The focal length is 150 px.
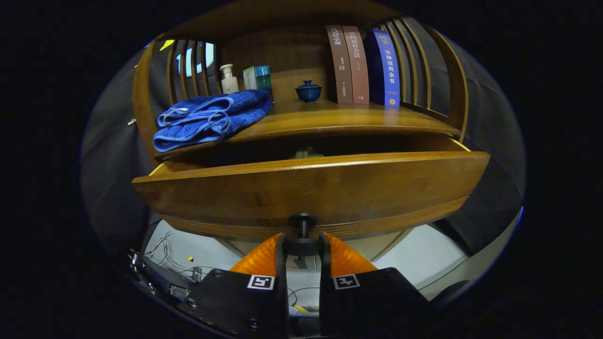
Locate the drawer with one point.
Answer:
[310,193]

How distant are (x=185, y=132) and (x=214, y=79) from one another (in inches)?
14.29

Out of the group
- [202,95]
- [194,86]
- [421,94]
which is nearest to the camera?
[421,94]

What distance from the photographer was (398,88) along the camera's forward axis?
24.9 centimetres

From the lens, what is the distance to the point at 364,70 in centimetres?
24.9

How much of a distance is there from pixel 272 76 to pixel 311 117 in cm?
33.8

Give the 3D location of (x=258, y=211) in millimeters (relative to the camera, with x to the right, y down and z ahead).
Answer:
(-46, 40, 143)

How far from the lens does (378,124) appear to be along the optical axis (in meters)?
0.163

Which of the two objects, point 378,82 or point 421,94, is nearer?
point 421,94

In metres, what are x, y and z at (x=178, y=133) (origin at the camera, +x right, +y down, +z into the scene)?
(-0.182, -0.070, 0.156)

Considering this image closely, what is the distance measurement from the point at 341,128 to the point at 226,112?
5.81 inches

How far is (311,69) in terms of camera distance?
14.70 inches

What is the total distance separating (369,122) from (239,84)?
1.515 feet

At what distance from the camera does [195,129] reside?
0.152m

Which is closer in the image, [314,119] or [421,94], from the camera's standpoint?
[314,119]

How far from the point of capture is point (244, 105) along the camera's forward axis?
19.0cm

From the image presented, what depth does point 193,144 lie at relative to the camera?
0.168 metres

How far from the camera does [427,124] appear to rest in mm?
172
